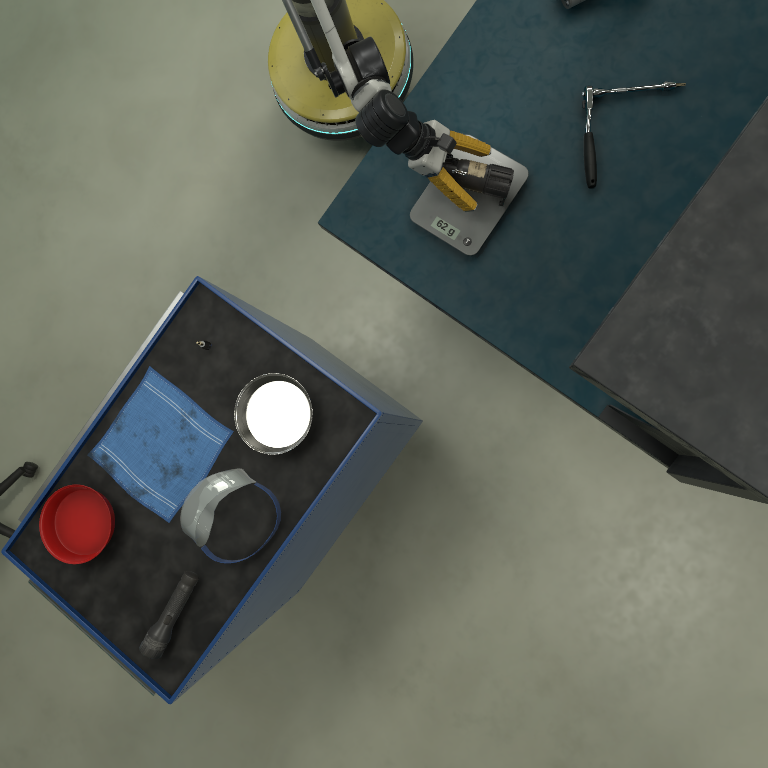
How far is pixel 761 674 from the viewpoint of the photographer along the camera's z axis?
190.1 cm

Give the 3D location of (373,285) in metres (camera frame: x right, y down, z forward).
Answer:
(-0.036, -0.342, 2.175)

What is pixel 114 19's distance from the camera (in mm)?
2410

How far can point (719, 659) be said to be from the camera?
6.304 ft

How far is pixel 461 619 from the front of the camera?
2.046 meters

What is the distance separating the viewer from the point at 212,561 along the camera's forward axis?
119.4 centimetres

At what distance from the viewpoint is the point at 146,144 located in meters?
2.349

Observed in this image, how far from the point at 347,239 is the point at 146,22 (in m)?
1.688

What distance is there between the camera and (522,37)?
1.344 meters

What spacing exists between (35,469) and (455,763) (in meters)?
1.776

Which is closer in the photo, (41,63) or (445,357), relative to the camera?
(445,357)

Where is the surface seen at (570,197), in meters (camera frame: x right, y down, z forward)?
(0.388, -0.388, 1.303)

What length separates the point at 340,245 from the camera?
220.4cm

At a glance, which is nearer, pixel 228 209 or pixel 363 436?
pixel 363 436

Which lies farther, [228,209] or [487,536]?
[228,209]

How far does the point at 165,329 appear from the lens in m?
1.244

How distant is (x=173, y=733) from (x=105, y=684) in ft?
0.982

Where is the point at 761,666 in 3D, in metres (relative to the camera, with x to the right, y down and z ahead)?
(1.146, 0.858, 1.903)

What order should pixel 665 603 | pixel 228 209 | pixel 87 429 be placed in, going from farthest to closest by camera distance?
pixel 228 209, pixel 665 603, pixel 87 429

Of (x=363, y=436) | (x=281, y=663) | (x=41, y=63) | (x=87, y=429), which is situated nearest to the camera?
(x=363, y=436)

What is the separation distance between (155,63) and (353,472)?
1919 millimetres

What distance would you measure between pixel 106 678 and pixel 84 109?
6.911 feet

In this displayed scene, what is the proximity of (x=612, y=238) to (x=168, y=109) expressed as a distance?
5.947 feet
